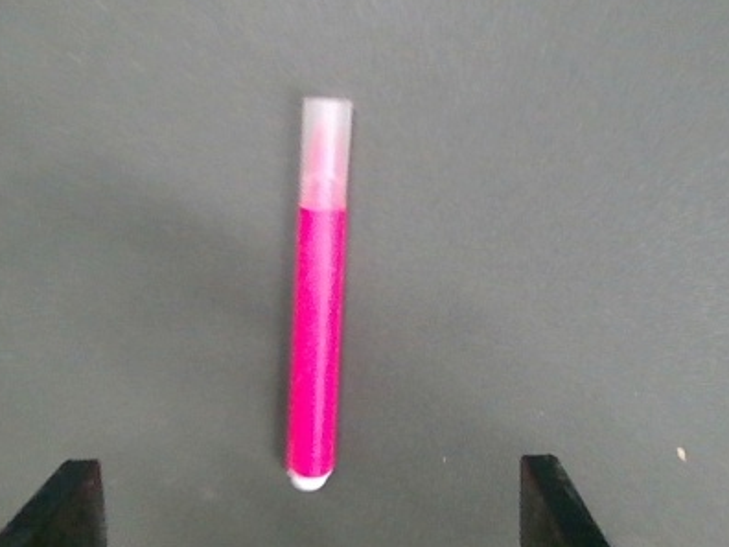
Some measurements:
Measure the width of the pink marker from the image. Report lengths in centimetres.
Answer: Something like 1.5 centimeters.
Please estimate the real-world length of the pink marker, taking its longest visible dimension. Report lengths in centimetres.
Answer: Roughly 13.5 centimeters.
